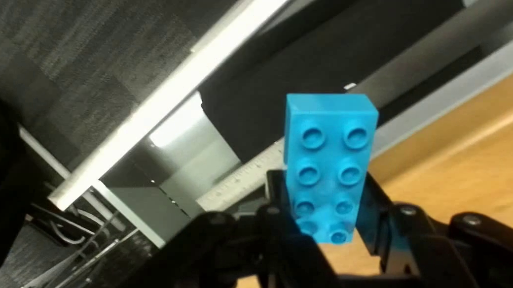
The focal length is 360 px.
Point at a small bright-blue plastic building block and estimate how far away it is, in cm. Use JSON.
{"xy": [330, 157], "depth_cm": 14.4}
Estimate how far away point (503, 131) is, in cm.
16.0
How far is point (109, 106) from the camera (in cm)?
129.5
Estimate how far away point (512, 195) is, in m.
0.172
